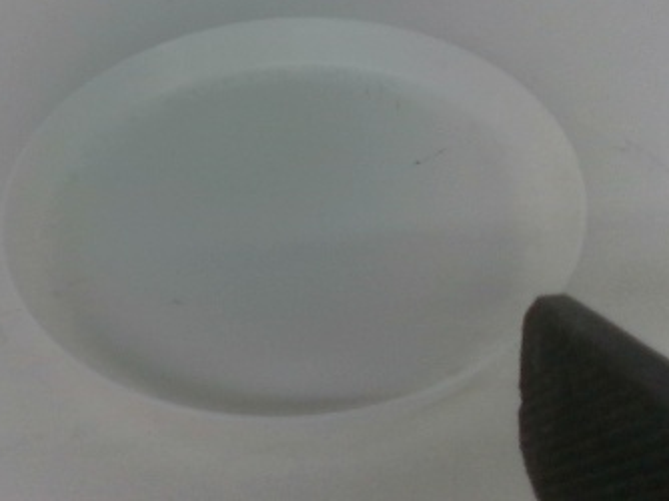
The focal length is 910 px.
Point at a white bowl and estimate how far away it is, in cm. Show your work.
Pixel: (295, 211)
Opposite edges: (7, 216), (583, 216)
Apparent span = 583 - 7 = 576 px
Physical span ≈ 18.5 cm
Depth = focal length · physical span / apparent span = 910 · 18.5 / 576 = 29.2 cm
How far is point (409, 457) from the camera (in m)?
0.234
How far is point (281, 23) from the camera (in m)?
0.372
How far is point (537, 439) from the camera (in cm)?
11.3
